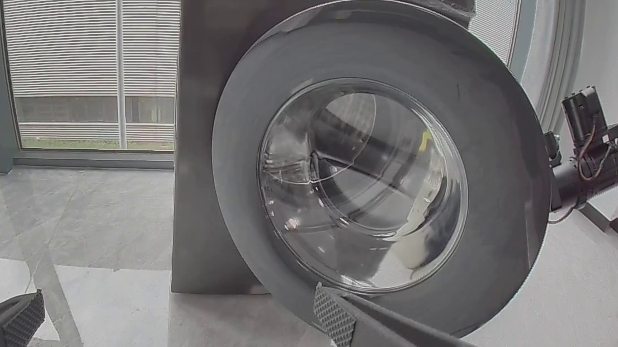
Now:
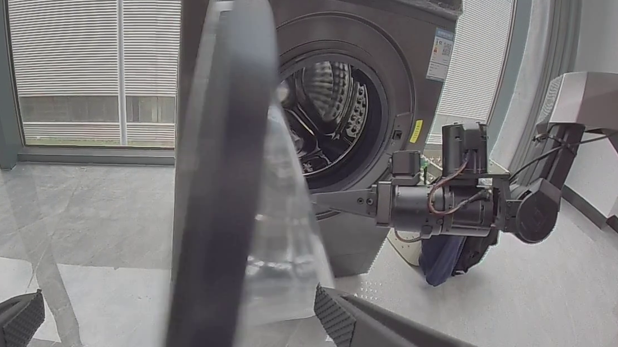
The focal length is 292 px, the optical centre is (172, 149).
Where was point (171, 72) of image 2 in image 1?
[171, 72]
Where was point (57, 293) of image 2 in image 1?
[56, 303]
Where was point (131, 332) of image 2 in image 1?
[129, 345]
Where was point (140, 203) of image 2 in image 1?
[138, 209]
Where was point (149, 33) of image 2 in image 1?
[148, 33]
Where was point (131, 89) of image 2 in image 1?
[131, 89]
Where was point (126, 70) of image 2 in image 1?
[125, 70]
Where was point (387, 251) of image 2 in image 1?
[392, 258]
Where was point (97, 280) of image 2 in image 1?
[94, 290]
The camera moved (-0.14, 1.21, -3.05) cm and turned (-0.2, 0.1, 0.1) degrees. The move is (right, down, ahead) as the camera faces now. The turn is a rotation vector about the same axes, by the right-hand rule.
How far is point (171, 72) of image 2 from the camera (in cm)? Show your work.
Match in image 1: (171, 72)
Lens distortion: small
Without the rotation = (171, 72) rotated by (0.2, -0.1, -0.1) degrees = (170, 71)
Shift in x = 170 - 171 = -1 px, too small to triangulate
Depth ≈ 124.0 cm
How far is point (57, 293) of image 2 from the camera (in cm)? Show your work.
Match in image 1: (56, 303)
Lens distortion: too large to triangulate
Depth ≈ 69.8 cm
